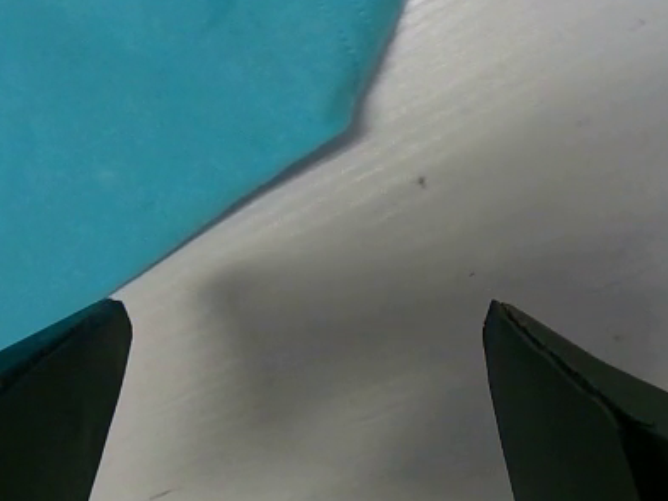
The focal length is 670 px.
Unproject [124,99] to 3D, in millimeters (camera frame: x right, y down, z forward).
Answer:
(-53, -39, 170)

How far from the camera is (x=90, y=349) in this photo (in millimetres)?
127

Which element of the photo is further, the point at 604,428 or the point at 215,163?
the point at 215,163

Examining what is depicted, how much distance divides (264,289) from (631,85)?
104 mm

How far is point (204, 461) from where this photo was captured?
0.20 metres

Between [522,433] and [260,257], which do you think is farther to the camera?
[260,257]

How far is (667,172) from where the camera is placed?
15.9 cm

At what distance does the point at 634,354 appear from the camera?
0.17m

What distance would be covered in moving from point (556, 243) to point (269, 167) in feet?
0.24

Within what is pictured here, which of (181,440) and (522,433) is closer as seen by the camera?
(522,433)

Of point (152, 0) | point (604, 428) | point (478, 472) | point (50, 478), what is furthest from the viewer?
point (478, 472)

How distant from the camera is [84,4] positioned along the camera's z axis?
16.5 centimetres

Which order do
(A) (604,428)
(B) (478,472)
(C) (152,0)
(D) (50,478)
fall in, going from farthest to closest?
(B) (478,472)
(C) (152,0)
(D) (50,478)
(A) (604,428)

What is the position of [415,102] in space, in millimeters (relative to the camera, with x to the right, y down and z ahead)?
(20, -36, 162)

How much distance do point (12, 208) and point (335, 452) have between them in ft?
0.37

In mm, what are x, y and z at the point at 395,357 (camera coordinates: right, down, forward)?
(16, 29, 180)

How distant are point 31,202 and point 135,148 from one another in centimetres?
3.4

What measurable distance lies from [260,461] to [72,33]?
12.7 centimetres

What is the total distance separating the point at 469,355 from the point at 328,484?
0.06 meters

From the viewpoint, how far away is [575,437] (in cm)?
9.7

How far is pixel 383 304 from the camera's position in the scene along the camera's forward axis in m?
0.18

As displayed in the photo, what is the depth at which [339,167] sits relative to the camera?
16.8 centimetres

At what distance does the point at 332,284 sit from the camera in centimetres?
17.7
